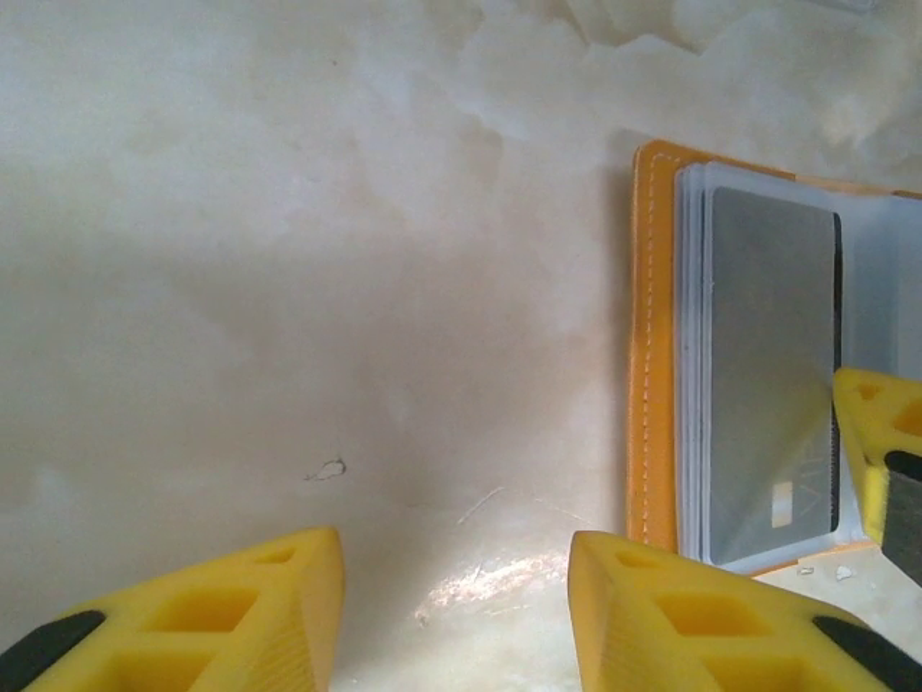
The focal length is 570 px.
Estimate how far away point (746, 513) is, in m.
0.135
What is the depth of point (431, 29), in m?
0.114
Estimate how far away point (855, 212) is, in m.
0.151
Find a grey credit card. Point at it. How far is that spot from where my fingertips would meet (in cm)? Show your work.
Where the fingertips would meet: pixel (456, 557), depth ≈ 9.4 cm
Grey credit card: pixel (775, 258), depth ≈ 13.6 cm
Ahead = object depth − fingertip depth = 13.6 − 9.4 = 4.2 cm
Right of the fingertips ≈ 7.8 cm
Down from the fingertips ≈ -5.7 cm
Distance = √(ahead² + right² + down²) = √(4.2² + 7.8² + (-5.7)²) = 10.5 cm
